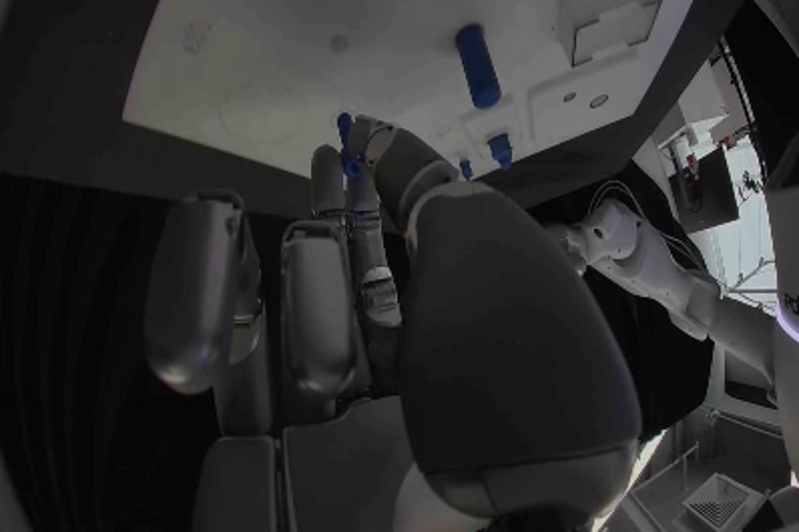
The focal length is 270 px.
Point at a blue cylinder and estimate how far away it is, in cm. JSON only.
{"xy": [482, 83], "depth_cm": 12.8}
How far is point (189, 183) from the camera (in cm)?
19.2
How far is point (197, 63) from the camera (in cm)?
10.5
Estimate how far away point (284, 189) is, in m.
0.279
